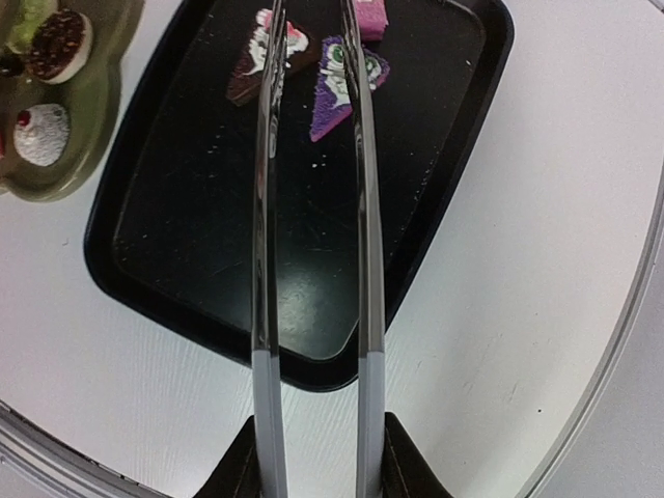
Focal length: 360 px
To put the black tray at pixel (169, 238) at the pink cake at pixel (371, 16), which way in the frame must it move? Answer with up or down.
up
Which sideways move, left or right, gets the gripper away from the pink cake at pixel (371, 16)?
left
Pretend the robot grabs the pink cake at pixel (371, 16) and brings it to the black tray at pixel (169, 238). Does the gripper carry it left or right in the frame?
left
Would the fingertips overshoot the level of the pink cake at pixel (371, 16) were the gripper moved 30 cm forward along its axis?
yes
